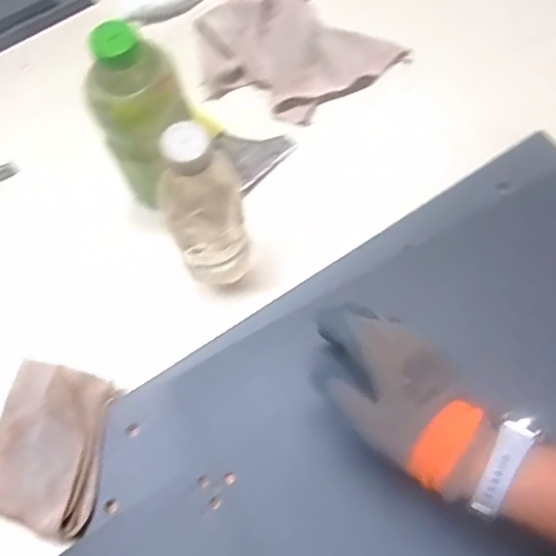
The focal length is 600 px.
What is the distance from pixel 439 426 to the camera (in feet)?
1.312

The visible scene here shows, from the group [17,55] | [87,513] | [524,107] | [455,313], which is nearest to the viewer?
[87,513]

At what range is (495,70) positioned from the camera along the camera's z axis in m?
0.804

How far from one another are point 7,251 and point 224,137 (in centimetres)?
29.2

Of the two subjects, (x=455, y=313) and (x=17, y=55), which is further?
(x=17, y=55)

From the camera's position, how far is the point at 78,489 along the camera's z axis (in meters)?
0.531

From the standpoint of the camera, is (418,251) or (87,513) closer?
(87,513)

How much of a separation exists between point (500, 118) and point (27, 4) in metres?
0.652

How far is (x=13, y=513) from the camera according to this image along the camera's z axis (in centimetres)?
56.3

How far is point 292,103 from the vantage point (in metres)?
0.707

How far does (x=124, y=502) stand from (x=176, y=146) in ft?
1.055

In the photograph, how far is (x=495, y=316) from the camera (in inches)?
25.37

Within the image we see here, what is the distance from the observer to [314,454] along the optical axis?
0.552 meters

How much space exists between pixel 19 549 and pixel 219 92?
55.3 cm

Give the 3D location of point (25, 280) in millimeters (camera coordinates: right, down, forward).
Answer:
(-301, 2, 703)

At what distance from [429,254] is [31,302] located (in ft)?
1.519

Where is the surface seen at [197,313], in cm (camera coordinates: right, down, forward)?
(-9.8, 4.3, 71.9)

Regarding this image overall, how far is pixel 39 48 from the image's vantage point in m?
0.733

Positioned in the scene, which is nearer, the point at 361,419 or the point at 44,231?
the point at 361,419

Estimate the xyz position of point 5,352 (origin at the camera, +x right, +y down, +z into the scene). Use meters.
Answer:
(-0.312, 0.086, 0.679)

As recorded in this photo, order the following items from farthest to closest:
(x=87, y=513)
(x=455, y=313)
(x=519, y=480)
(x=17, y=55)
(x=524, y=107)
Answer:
(x=524, y=107), (x=17, y=55), (x=455, y=313), (x=87, y=513), (x=519, y=480)

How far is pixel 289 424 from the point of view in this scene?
55.9cm

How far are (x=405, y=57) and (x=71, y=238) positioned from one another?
18.58 inches
